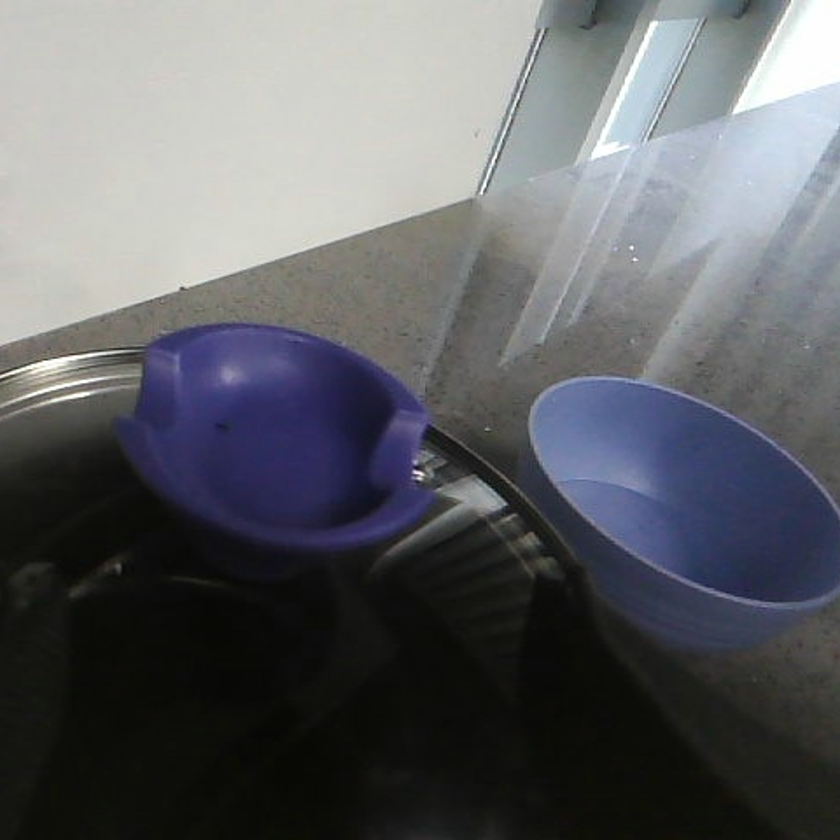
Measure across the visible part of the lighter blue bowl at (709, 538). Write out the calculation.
True size ≈ 14.6 cm
Edge pixels: (557, 386), (793, 622)
Apparent size = √((793 − 557)² + (622 − 386)²) = 334 px
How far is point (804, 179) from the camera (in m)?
1.085
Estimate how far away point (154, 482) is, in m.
0.138
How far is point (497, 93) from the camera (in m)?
0.728
